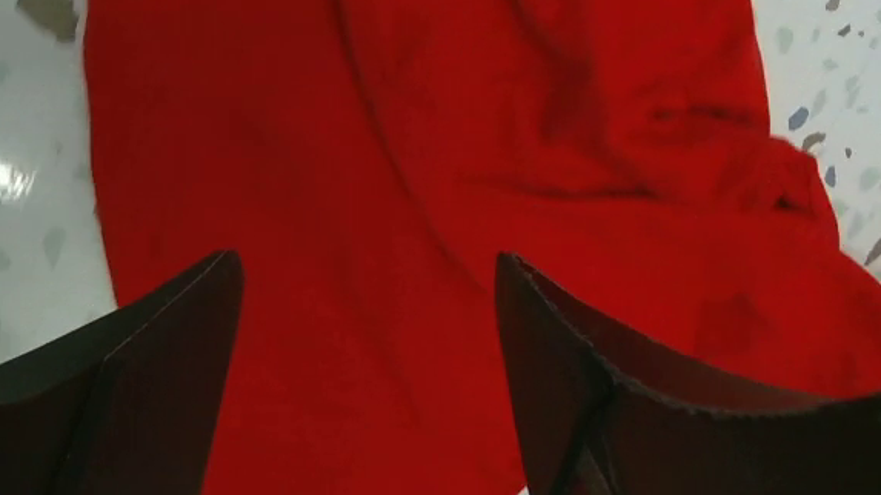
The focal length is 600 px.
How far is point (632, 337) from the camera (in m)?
0.09
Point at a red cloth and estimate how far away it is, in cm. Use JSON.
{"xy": [428, 31], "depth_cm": 23.1}
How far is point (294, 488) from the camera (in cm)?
26.9
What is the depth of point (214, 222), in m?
0.22
